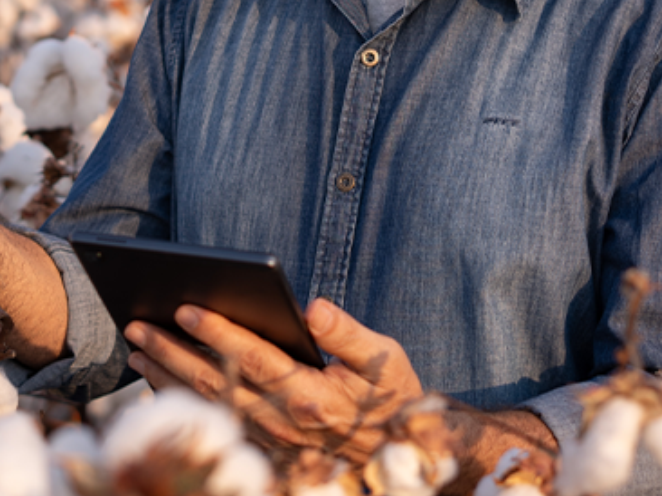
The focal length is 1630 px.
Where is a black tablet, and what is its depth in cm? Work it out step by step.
Position in the image: (198, 285)
Edge pixels: (71, 245), (302, 317)
Size in pixels = √((302 - 71)² + (317 - 245)²) = 242 px
Physical size ≈ 18.0 cm
Depth = focal length × physical size / size in pixels = 1630 × 18.0 / 242 = 121.2 cm
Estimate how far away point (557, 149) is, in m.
1.456
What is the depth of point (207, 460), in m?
0.795
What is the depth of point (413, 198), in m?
1.502
